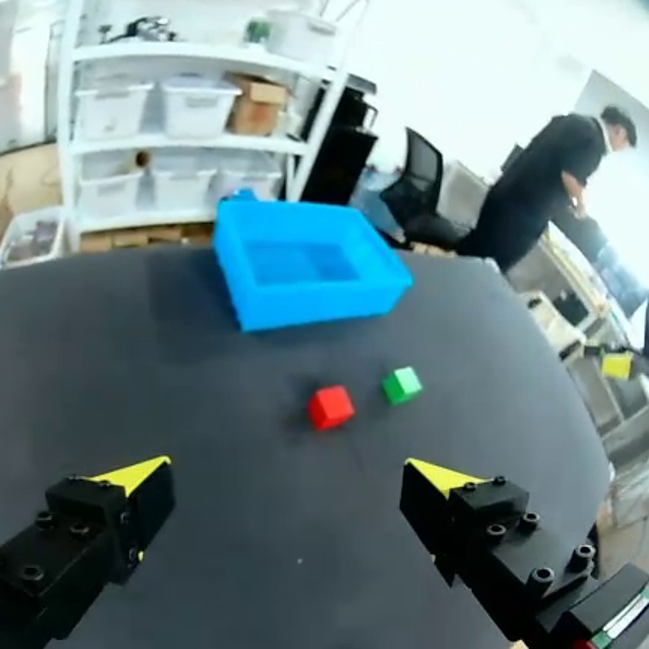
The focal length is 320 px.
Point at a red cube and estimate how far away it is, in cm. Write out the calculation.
Pixel: (332, 407)
Edges: (308, 414), (351, 400)
Size in pixels = √((351 − 308)² + (414 − 400)²) = 45 px
Physical size ≈ 4.5 cm
Depth = focal length × physical size / size in pixels = 320 × 4.5 / 45 = 32.0 cm
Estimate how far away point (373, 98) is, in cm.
161.2
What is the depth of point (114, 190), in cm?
111.9
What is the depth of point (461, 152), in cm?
216.0
